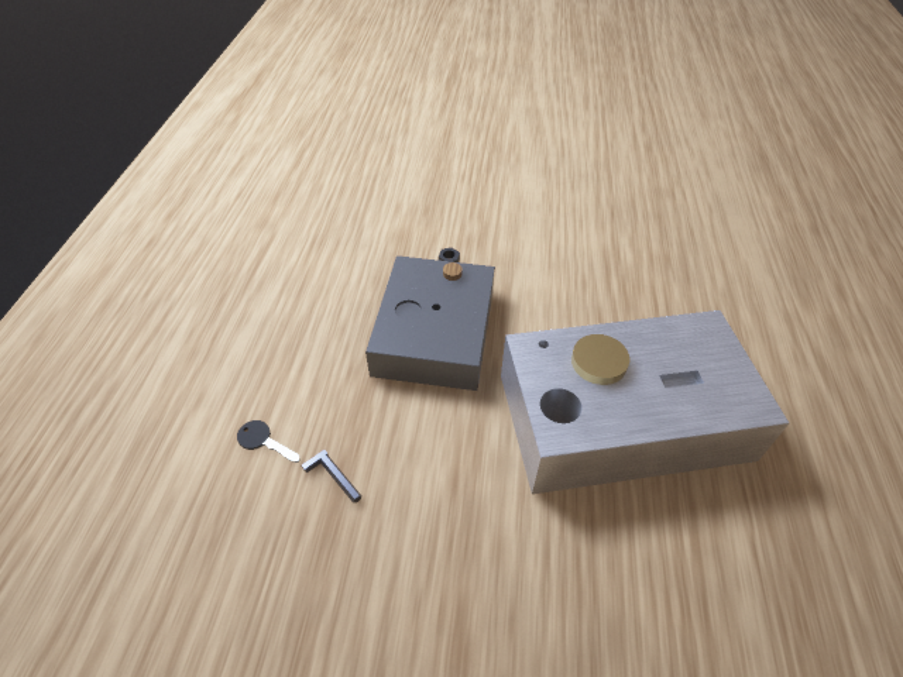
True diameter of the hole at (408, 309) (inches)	0.9 in
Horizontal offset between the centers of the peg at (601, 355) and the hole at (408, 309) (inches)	6.5 in
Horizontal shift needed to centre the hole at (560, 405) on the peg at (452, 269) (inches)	6.8 in
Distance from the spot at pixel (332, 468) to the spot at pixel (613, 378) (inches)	8.5 in
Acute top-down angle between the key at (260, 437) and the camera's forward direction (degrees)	69°
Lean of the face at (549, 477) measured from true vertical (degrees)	0°
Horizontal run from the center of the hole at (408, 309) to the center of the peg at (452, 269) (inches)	2.3 in
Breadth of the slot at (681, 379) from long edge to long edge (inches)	0.5 in
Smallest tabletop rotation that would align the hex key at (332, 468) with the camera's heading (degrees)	42°
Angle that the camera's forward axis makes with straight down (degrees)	40°
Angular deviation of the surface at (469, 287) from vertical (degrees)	90°
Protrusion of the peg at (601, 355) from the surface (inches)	0.3 in
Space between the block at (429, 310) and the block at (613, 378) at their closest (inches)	0.7 in
